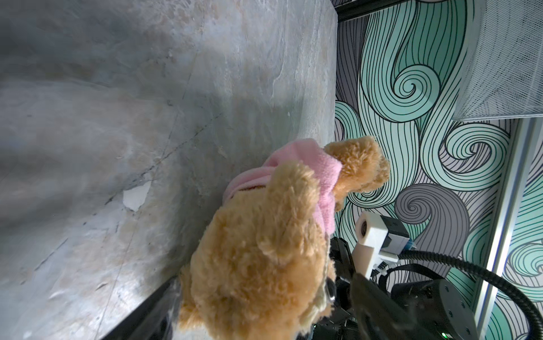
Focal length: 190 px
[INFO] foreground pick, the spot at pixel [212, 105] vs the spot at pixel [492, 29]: the spot at pixel [212, 105]
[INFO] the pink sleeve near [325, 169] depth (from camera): 15.5 cm
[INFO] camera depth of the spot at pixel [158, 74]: 13.7 cm
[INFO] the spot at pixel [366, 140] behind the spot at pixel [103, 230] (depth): 6.0 cm
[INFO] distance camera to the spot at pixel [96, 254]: 11.4 cm
